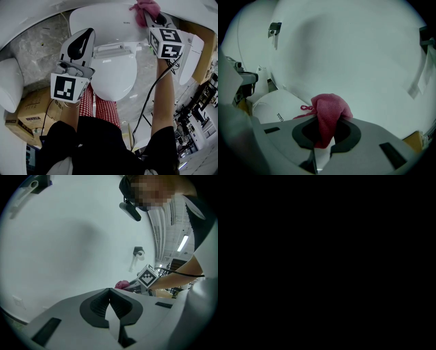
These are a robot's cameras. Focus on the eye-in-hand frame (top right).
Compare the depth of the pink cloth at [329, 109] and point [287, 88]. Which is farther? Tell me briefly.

Point [287, 88] is further.

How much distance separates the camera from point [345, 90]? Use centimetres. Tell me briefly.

It's roughly 21.3 centimetres from the lens.

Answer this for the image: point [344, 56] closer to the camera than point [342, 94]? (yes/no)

Yes.

